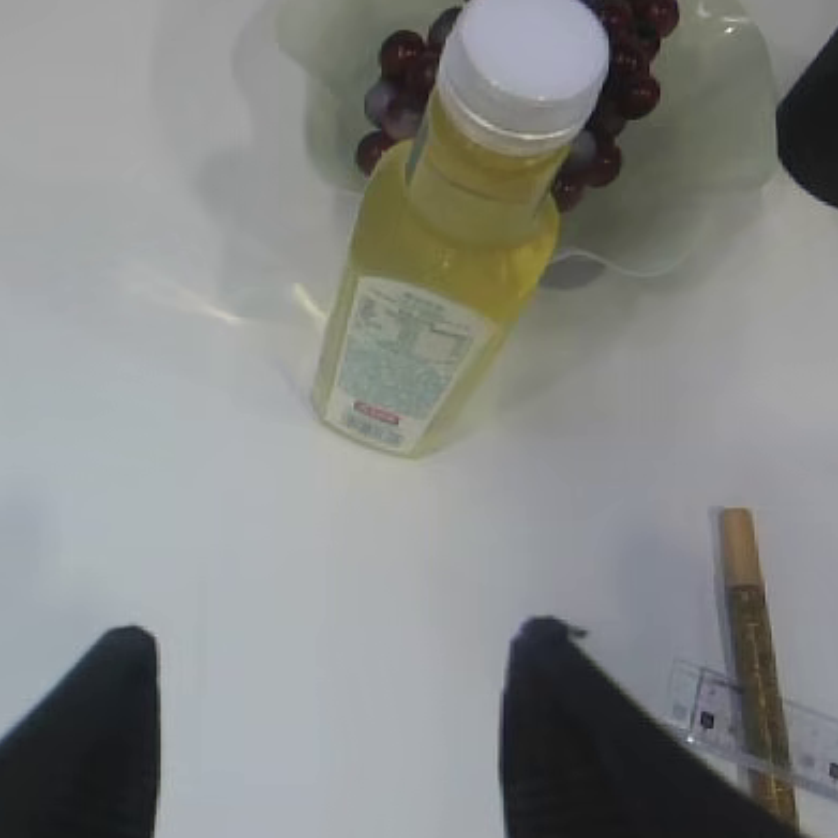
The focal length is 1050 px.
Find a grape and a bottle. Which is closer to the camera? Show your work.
Grape: at (401, 46), depth ≈ 41.1 cm
Bottle: at (457, 228), depth ≈ 30.2 cm
Depths: 30.2 < 41.1
Closer to the camera: bottle
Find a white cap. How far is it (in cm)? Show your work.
Position in the image: (524, 58)
Opposite edges: (446, 42), (599, 93)
Apparent size = sqrt((599 - 446)^2 + (93 - 42)^2) = 161 px
True size ≈ 4.0 cm
Distance from the camera = focal length * true size / apparent size = 1050 * 4.0 / 161 = 26.1 cm
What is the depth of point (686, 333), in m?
0.47
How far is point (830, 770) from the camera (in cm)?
39.7
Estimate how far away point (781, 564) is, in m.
0.43
